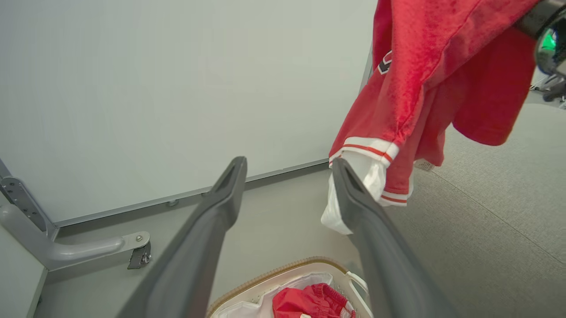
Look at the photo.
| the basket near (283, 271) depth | 0.418 meters. |
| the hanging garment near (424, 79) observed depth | 0.155 meters. |
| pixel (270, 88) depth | 0.609 meters. |
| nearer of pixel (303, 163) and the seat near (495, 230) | The seat near (495, 230). |
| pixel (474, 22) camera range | 0.136 meters. |
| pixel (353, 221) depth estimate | 0.080 meters. |
